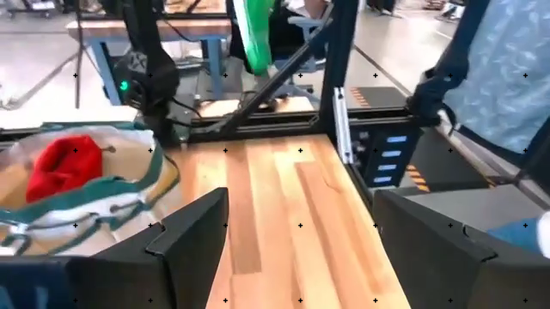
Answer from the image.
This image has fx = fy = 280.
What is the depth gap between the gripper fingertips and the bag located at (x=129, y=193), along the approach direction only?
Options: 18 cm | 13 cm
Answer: 18 cm
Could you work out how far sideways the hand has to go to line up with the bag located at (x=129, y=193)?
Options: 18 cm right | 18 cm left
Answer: 18 cm left
